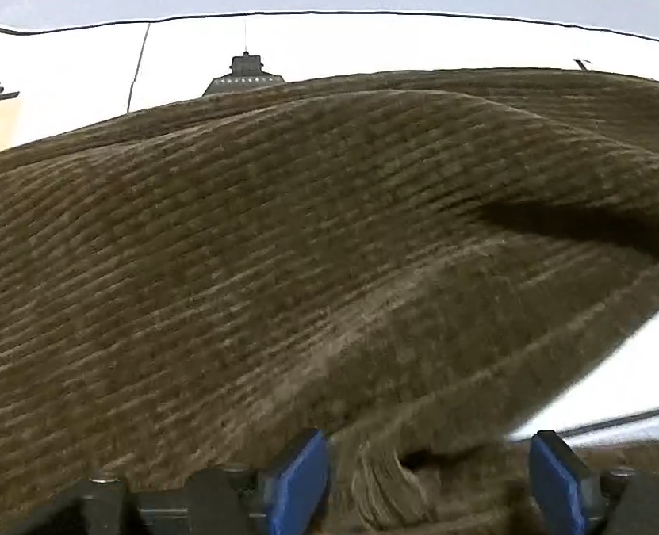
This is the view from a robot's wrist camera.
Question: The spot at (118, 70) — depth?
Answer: 34.1 centimeters

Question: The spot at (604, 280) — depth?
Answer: 22.6 centimeters

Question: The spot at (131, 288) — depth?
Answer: 20.8 centimeters

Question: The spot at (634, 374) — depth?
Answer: 21.5 centimeters

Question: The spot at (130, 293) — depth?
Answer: 20.7 centimeters

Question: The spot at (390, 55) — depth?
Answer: 36.9 centimeters

